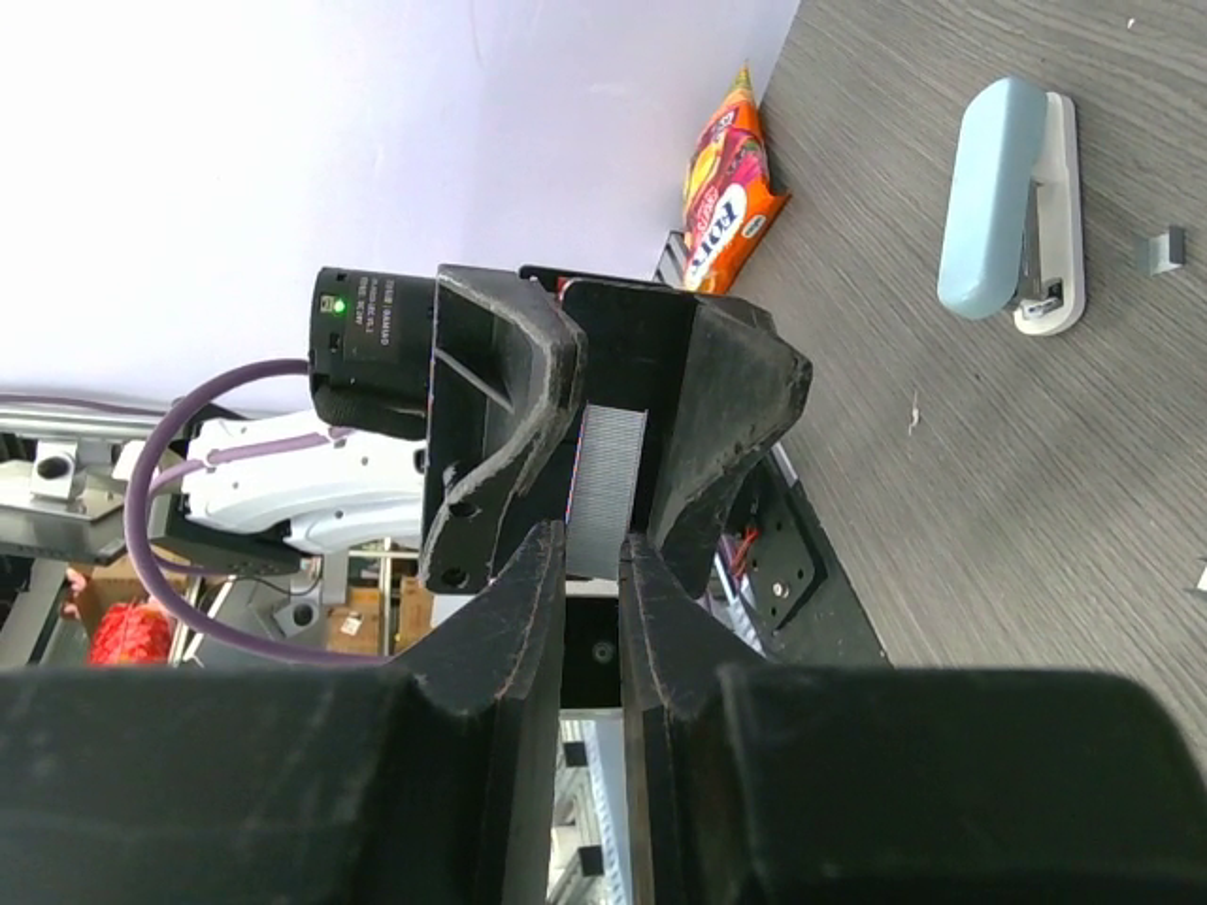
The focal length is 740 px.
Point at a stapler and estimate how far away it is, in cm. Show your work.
Pixel: (1011, 234)
Edges: (951, 196), (1080, 214)
Apparent span = √((1080 − 951)² + (214 − 196)²) = 130 px
Actual span ≈ 5.2 cm
Distance = focal length × actual span ÷ apparent span = 740 × 5.2 ÷ 130 = 29.6 cm
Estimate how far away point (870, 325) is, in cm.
43.1
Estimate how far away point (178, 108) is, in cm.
57.3
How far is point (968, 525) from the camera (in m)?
0.35
